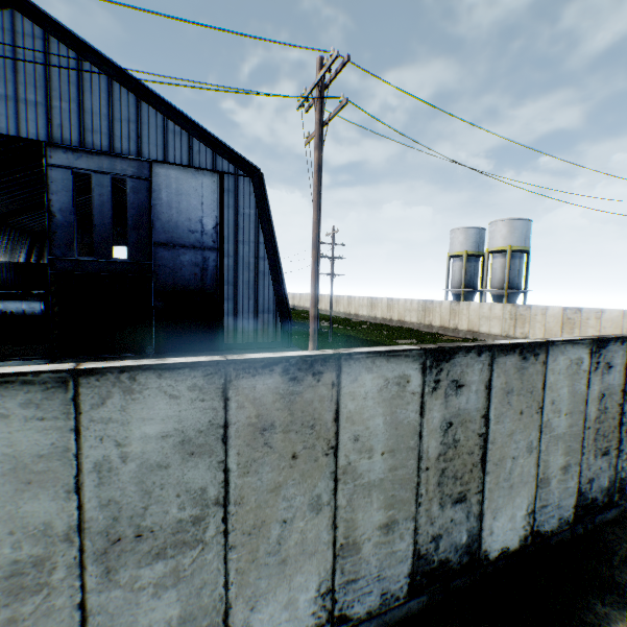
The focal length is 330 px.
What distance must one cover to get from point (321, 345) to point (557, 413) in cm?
2002

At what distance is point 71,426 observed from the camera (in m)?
2.73

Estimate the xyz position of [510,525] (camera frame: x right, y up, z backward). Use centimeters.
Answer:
(310, -333, -514)

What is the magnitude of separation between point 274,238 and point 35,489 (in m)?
19.3

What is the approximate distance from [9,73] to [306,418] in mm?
22216

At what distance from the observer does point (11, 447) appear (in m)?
2.59

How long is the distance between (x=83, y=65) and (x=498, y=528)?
952 inches

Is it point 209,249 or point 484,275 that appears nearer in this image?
point 209,249

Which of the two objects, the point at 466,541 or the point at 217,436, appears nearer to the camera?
the point at 217,436

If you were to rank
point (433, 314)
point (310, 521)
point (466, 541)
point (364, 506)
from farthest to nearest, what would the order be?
1. point (433, 314)
2. point (466, 541)
3. point (364, 506)
4. point (310, 521)

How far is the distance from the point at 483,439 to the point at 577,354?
2409mm

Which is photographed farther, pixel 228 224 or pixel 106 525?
pixel 228 224

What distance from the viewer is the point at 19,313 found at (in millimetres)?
29868

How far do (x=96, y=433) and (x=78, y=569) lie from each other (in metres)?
1.17

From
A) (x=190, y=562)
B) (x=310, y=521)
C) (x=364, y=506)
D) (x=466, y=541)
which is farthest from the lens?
(x=466, y=541)

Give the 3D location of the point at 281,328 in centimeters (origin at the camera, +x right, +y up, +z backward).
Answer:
(-210, -96, -2189)

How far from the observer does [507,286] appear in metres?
35.5

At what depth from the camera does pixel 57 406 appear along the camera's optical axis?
269 cm

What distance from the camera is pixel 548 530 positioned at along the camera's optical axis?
5.56 m

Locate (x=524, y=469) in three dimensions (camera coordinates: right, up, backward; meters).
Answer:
(3.33, -2.47, -5.17)

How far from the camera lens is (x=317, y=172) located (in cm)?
810

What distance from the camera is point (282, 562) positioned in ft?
11.8

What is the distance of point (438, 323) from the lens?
3646 cm
